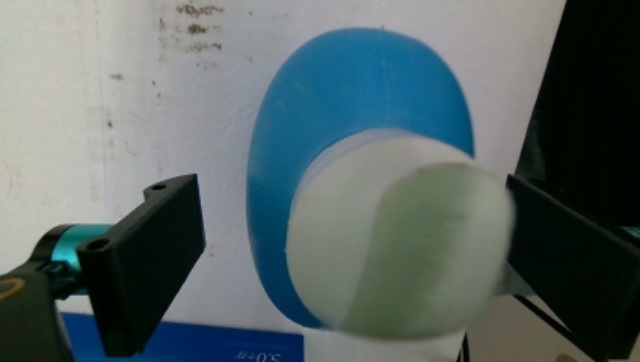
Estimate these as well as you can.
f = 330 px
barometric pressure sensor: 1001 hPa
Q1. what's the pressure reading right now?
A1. 1001 hPa

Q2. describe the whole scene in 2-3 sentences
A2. Two black gripper jaws are open on either side of a blue rounded object whose near end is round, white and pale green, and a bit blurry. Behind it is a white surface with some dark smudges and a blue strip with printing near the bottom. The right side of the background is mostly dark.

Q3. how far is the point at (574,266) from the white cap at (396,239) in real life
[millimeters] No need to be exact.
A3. 62 millimetres.

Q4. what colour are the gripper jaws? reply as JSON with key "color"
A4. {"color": "black"}

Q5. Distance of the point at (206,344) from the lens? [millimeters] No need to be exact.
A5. 246 millimetres.

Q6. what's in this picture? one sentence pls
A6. A close-up of a blue rounded object with a white and pale green round end, sitting between two gripper jaws.

